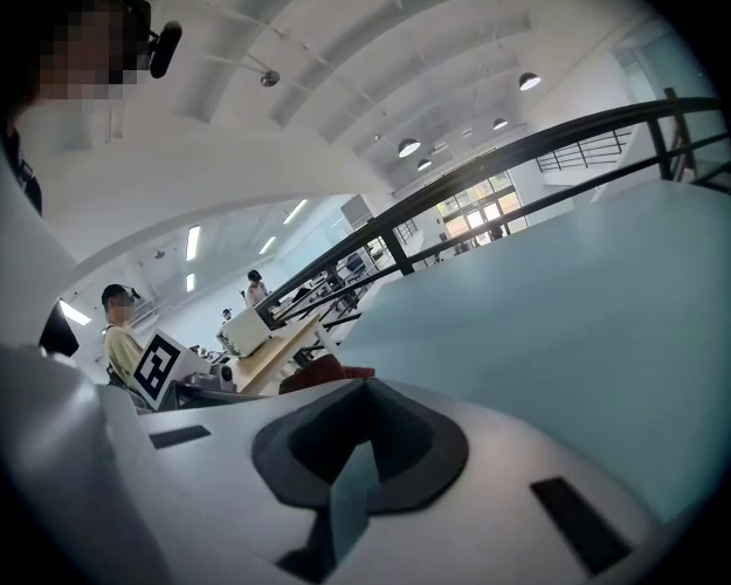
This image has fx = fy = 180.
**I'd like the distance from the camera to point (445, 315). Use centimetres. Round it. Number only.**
33

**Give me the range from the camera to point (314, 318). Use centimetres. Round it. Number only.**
100

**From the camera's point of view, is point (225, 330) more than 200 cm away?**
No.

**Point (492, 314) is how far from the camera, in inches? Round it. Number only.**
10

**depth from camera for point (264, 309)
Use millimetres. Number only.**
1513

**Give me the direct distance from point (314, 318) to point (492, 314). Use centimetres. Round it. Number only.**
91

